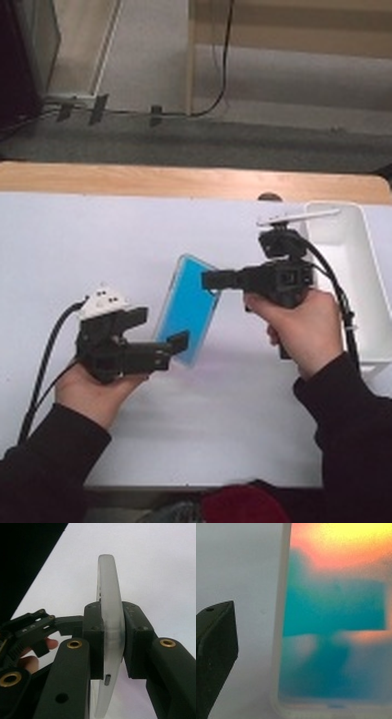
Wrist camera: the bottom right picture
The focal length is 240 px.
Checking the phone case @ (354, 601) against the point at (270, 597), the one with less depth is the phone case @ (354, 601).
Relative to the camera, the point at (381, 696) sits at a depth of 4.7 inches.
Measured point to point, the phone case @ (354, 601) and the point at (213, 539) are 7.2 inches apart.
